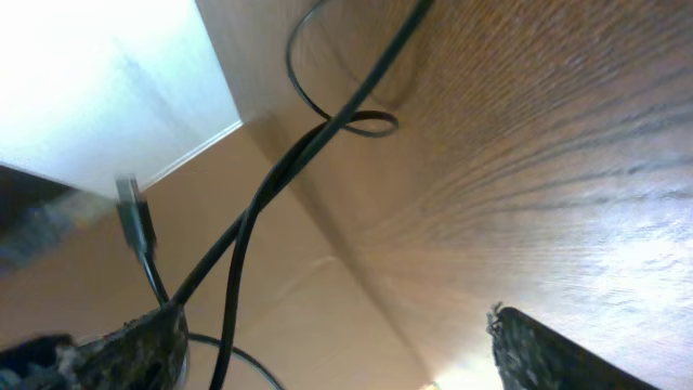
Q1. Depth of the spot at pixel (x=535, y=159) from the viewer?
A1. Around 135 mm.

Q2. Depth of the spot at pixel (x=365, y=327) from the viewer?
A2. Around 870 mm.

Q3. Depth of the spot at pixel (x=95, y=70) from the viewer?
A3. Around 485 mm.

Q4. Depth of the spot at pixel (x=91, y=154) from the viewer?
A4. Around 637 mm.

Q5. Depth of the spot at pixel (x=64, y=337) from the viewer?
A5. Around 241 mm.

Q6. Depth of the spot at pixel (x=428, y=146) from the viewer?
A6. Around 198 mm.

